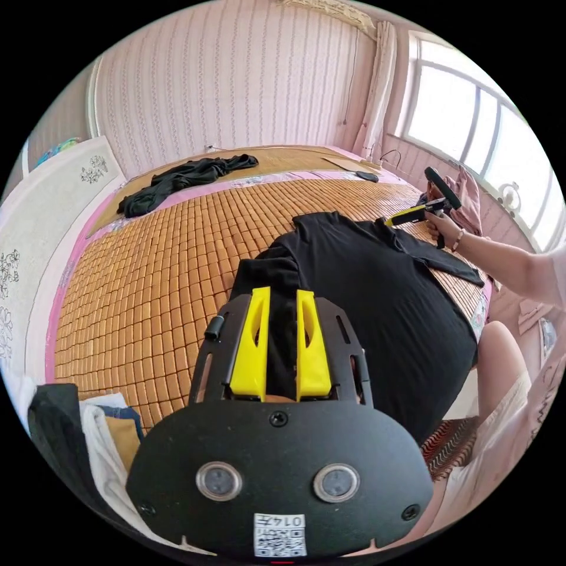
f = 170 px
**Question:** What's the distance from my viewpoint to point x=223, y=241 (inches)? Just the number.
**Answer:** 16.1

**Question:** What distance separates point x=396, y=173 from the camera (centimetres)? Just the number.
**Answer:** 106.8

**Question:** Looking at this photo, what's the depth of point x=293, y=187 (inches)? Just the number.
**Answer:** 25.1

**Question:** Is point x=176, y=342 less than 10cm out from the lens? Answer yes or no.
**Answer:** no

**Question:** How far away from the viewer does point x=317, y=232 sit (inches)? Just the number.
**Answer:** 17.4

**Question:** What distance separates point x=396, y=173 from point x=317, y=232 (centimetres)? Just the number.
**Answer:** 140.5

